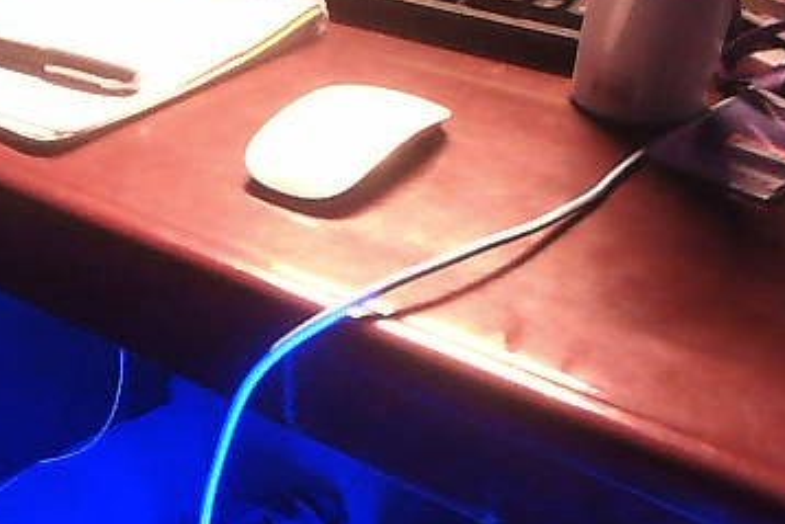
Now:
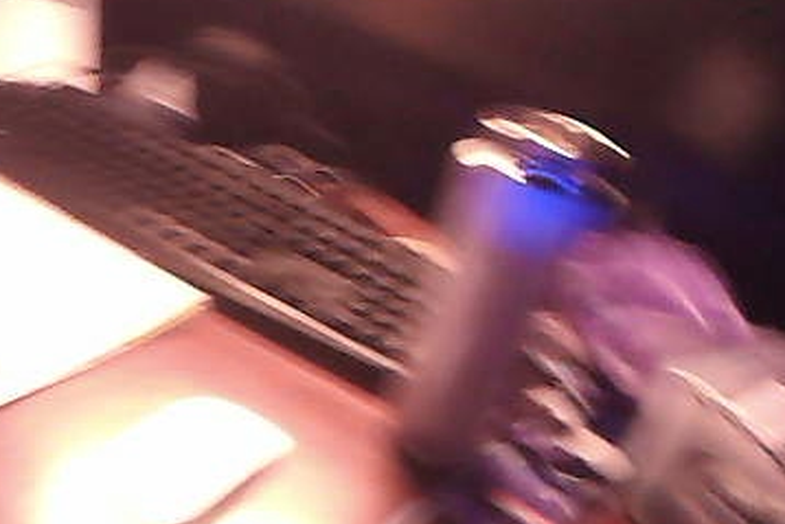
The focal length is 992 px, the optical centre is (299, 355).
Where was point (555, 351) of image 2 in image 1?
[758, 8]
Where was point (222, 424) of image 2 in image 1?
[375, 103]
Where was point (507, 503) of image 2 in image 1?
[733, 143]
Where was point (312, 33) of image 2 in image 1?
out of view
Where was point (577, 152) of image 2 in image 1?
out of view
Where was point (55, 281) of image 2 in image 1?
[165, 11]
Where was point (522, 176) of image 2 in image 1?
out of view
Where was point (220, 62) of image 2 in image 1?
out of view
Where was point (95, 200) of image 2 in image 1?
out of view
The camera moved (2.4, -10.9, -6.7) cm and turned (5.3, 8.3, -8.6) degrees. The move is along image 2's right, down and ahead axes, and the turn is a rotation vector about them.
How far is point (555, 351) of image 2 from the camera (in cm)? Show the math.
Same point in image 1: (758, 8)
Lens distortion: small
With the camera's turn undone = (758, 8) rotated by (-5.3, -8.3, 8.6) degrees = (621, 180)
Disparity in y = 180 − 351 = -171 px
Pixels from centre = 180 − 355 = -175 px
Depth = (focal length × move down − pixels from centre × move ahead) ÷ disparity = (992 × (-10.9) − (-175) × (-6.7)) ÷ (-171) = (-10812.8 − 1172.5) ÷ (-171) = -11985.3 ÷ (-171) = 70.1 cm
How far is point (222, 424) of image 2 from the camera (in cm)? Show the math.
Same point in image 1: (375, 103)
Lens distortion: small
With the camera's turn undone = (375, 103) rotated by (-5.3, -8.3, 8.6) degrees = (261, 202)
Disparity in y = 202 − 424 = -222 px
Pixels from centre = 202 − 355 = -153 px
Depth = (focal length × move down − pixels from centre × move ahead) ÷ disparity = (992 × (-10.9) − (-153) × (-6.7)) ÷ (-222) = (-10812.8 − 1025.1) ÷ (-222) = -11837.9 ÷ (-222) = 53.3 cm
